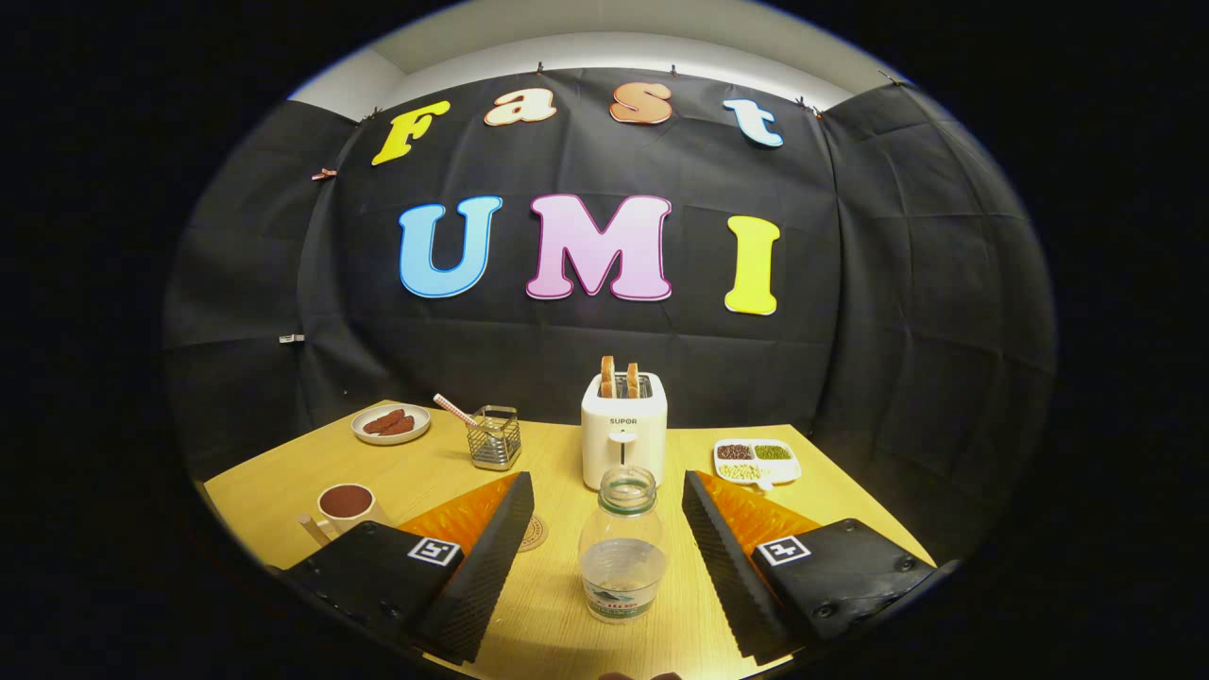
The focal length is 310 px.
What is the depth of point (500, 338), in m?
0.738
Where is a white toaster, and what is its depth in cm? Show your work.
Position in the image: (623, 423)
Endpoints: (581, 431), (665, 431)
Apparent size = 665 - 581 = 84 px
True size ≈ 11.9 cm
Depth = focal length * true size / apparent size = 310 * 11.9 / 84 = 43.9 cm
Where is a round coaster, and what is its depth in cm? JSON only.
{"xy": [535, 532], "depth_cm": 32.8}
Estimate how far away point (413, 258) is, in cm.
70.8
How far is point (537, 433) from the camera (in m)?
0.649
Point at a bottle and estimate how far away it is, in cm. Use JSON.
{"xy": [623, 549], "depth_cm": 15.6}
